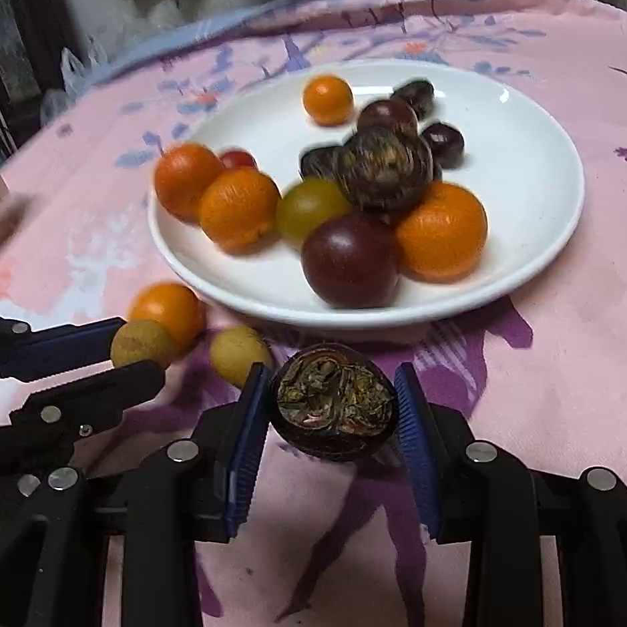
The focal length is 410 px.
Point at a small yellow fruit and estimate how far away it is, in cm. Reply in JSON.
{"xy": [236, 347], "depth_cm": 16.5}
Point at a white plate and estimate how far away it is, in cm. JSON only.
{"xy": [522, 166], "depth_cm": 23.0}
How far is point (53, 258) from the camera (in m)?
0.264
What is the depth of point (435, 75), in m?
0.293
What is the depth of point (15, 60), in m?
1.128
